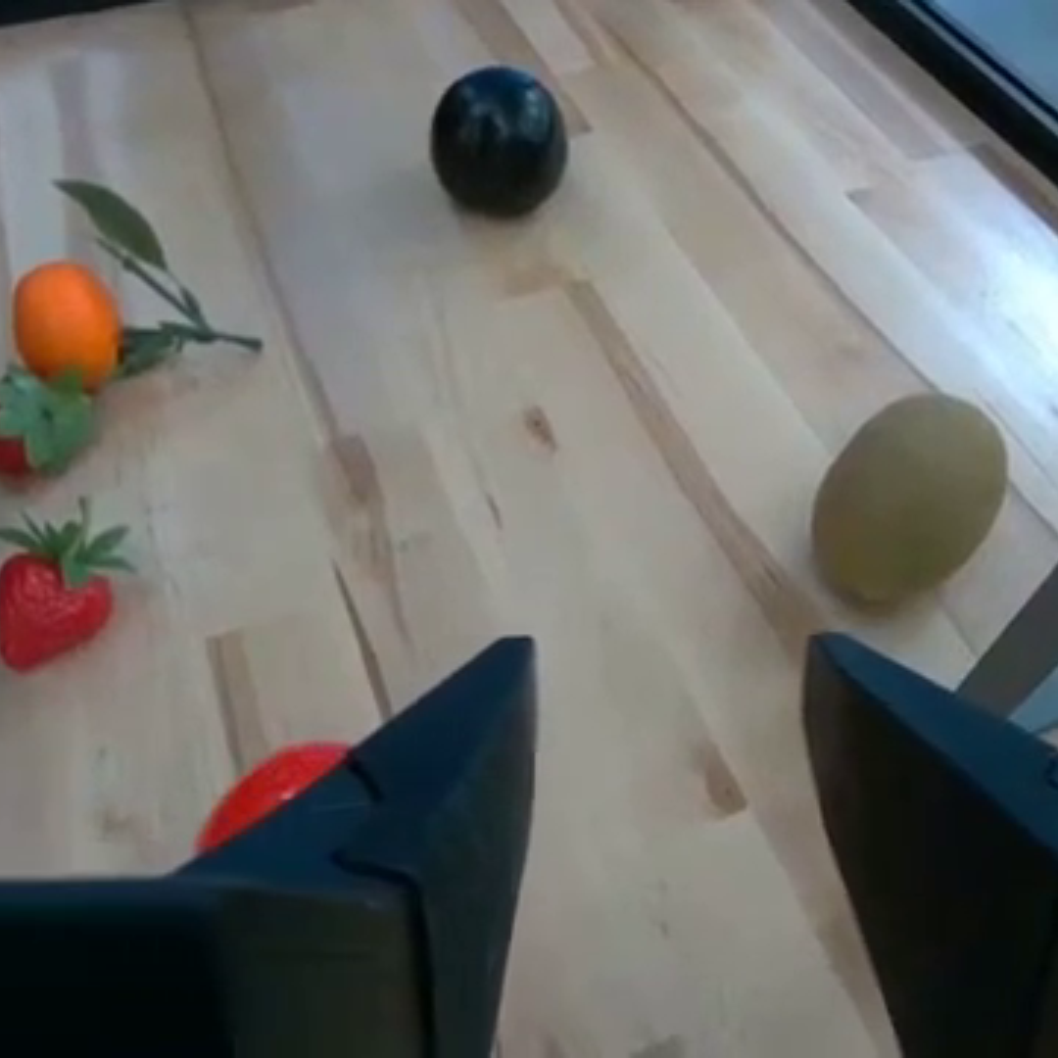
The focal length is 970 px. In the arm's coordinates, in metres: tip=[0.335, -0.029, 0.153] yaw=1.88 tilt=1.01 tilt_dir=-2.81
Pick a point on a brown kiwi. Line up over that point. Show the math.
Brown kiwi: at (909, 498)
Where the gripper would land: (661, 994)
Offset right in the picture: about 0.076 m
Offset up in the picture: about 0.126 m
Picture right, in the arm's axes = (cos(yaw), sin(yaw)) = (cos(1.88), sin(1.88)) = (-0.304, 0.953)
Picture up, in the arm's axes = (-sin(yaw), cos(yaw)) = (-0.953, -0.304)
Move = offset right * picture right + offset up * picture up = 0.076 * (-0.304, 0.953) + 0.126 * (-0.953, -0.304) = (-0.143, 0.034) m
New position = tip + move = (0.335, -0.029) + (-0.143, 0.034) = (0.192, 0.005) m
Distance to move = sqrt((-0.143)^2 + 0.034^2) = 0.147 m
Lined up to begin with (within 0.02 m)? 0.147 >= 0.02, so no
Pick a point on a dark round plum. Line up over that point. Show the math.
Dark round plum: at (498, 130)
Where the gripper would land: (661, 994)
Offset right in the picture: about -0.056 m
Offset up in the picture: about 0.310 m
Picture right, in the arm's axes = (cos(yaw), sin(yaw)) = (cos(1.88), sin(1.88)) = (-0.304, 0.953)
Picture up, in the arm's axes = (-sin(yaw), cos(yaw)) = (-0.953, -0.304)
Move = offset right * picture right + offset up * picture up = -0.056 * (-0.304, 0.953) + 0.310 * (-0.953, -0.304) = (-0.278, -0.148) m
New position = tip + move = (0.335, -0.029) + (-0.278, -0.148) = (0.057, -0.177) m
Distance to move = sqrt((-0.278)^2 + (-0.148)^2) = 0.315 m
Lined up to begin with (within 0.02 m)? 0.315 >= 0.02, so no
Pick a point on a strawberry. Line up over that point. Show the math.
Strawberry: at (54, 601)
Where the gripper would land: (661, 994)
Offset right in the picture: about -0.172 m
Offset up in the picture: about 0.097 m
Picture right, in the arm's axes = (cos(yaw), sin(yaw)) = (cos(1.88), sin(1.88)) = (-0.304, 0.953)
Picture up, in the arm's axes = (-sin(yaw), cos(yaw)) = (-0.953, -0.304)
Move = offset right * picture right + offset up * picture up = -0.172 * (-0.304, 0.953) + 0.097 * (-0.953, -0.304) = (-0.040, -0.193) m
New position = tip + move = (0.335, -0.029) + (-0.040, -0.193) = (0.295, -0.222) m
Distance to move = sqrt((-0.040)^2 + (-0.193)^2) = 0.197 m
Lined up to begin with (within 0.02 m)? 0.197 >= 0.02, so no
